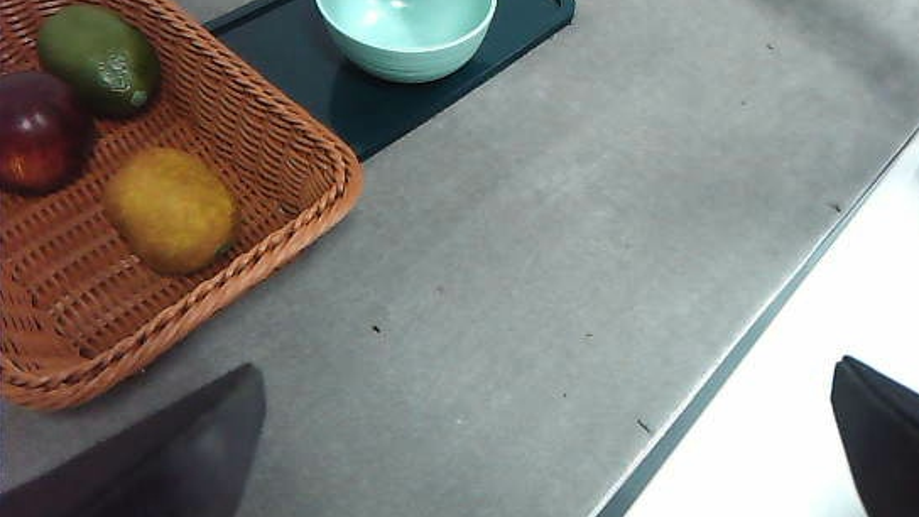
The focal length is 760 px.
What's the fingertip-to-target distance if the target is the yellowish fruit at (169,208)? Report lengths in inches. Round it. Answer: The gap is 13 inches.
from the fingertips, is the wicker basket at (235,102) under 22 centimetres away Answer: No
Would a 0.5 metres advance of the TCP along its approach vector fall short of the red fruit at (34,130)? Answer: No
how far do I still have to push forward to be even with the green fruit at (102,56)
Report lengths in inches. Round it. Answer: 13 inches in the pointing direction.
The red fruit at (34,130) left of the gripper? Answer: Yes
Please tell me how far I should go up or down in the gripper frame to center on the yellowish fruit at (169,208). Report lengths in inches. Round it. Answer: It's 3 inches down.
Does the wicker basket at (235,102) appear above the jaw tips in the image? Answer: Yes.
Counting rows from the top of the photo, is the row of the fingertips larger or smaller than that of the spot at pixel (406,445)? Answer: The row number is smaller for the fingertips.
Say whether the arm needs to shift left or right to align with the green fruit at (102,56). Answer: Left, as far as I can tell.
